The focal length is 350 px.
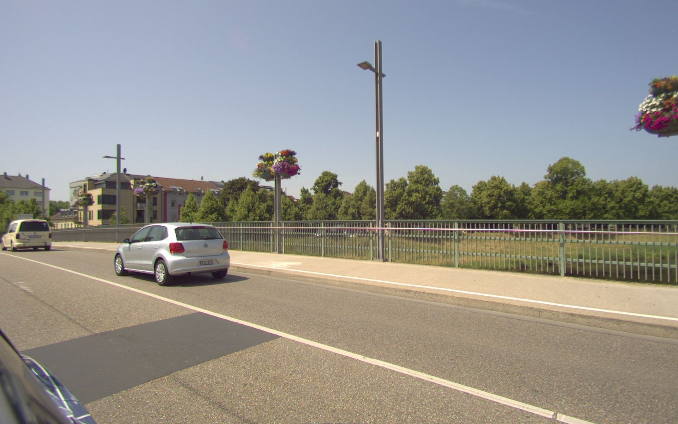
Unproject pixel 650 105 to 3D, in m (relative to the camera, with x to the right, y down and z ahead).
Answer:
(6.30, -2.02, 7.00)

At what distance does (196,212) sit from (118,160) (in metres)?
36.1

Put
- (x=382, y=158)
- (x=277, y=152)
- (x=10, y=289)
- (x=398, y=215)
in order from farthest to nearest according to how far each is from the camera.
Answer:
(x=398, y=215) > (x=277, y=152) > (x=382, y=158) > (x=10, y=289)

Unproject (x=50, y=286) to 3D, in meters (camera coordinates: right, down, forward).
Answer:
(-6.56, 1.69, 8.16)

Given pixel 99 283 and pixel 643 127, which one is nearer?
pixel 643 127

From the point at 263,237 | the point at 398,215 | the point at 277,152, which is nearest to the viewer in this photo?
the point at 277,152

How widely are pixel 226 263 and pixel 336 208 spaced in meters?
70.4

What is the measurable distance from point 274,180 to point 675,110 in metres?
11.8

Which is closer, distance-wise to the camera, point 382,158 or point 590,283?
point 590,283

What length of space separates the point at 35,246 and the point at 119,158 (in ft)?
27.7

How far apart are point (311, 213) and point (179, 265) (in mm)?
59799

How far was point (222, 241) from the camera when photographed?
8132 millimetres

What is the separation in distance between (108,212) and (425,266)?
70.0 meters

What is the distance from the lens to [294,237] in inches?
540

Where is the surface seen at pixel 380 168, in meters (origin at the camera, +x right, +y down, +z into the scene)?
(1.48, -1.31, 11.21)

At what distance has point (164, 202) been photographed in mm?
72359

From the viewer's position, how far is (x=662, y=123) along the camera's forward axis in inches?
266

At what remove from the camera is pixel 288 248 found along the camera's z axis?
14010 millimetres

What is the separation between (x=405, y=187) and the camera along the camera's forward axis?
7873 cm

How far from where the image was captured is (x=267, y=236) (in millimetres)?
14923

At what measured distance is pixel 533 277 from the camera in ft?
26.5

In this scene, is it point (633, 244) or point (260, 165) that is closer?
point (633, 244)

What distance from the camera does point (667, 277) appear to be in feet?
22.9
